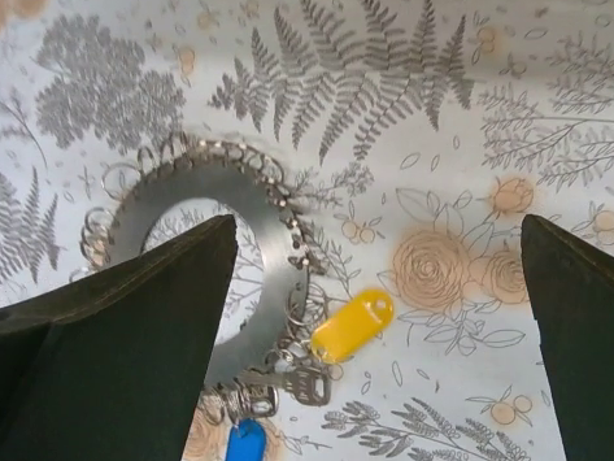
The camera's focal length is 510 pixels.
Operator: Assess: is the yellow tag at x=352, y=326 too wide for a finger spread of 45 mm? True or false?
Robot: false
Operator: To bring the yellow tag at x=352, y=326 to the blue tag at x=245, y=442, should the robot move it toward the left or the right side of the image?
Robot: left
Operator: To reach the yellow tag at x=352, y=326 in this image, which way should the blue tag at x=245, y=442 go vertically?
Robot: up
